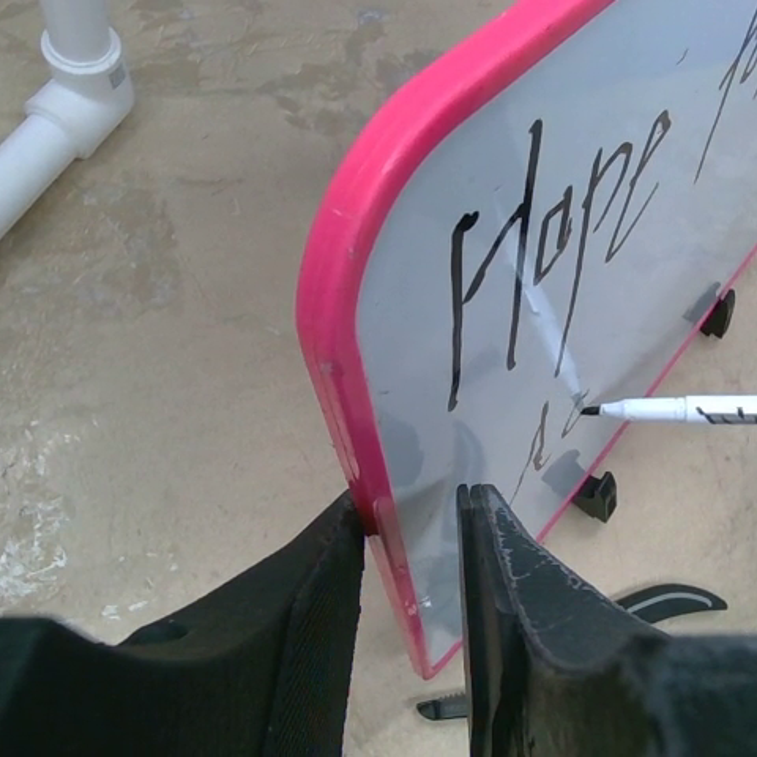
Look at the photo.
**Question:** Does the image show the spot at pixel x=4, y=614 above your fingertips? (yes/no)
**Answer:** No

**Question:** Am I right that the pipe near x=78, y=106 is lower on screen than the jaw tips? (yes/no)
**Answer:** No

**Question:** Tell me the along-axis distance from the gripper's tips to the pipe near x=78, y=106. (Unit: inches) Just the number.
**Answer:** 9.2

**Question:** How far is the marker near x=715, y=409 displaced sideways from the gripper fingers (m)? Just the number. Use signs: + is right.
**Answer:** 0.093

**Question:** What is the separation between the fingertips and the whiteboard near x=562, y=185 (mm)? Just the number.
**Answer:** 71

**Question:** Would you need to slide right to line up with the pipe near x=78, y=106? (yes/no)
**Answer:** No

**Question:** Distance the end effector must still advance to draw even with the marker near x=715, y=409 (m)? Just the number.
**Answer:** 0.063

